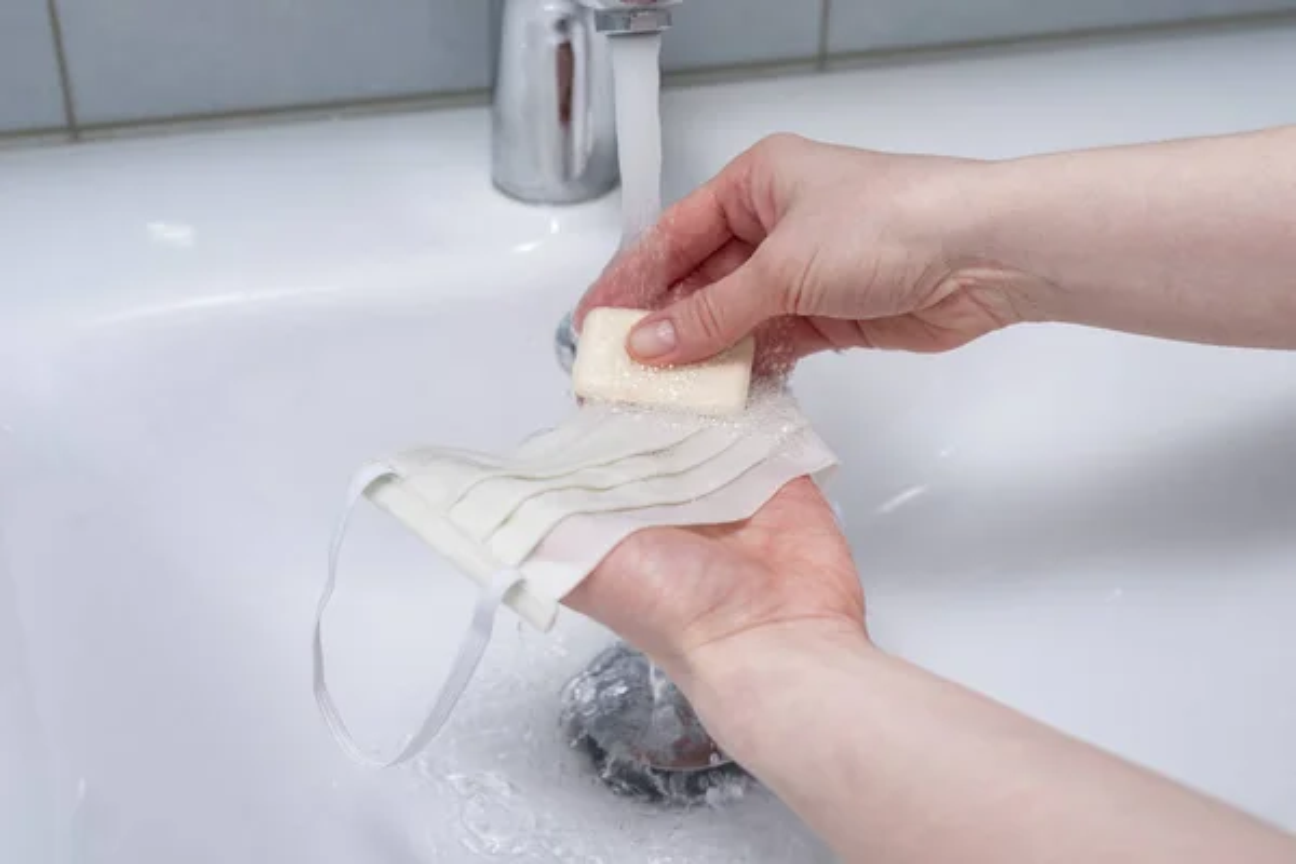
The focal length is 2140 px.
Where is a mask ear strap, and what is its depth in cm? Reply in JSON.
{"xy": [461, 657], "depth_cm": 69.0}
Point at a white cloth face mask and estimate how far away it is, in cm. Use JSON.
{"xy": [569, 510], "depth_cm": 72.6}
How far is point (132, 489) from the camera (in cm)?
83.6
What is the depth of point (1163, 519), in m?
0.916
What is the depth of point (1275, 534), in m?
0.908
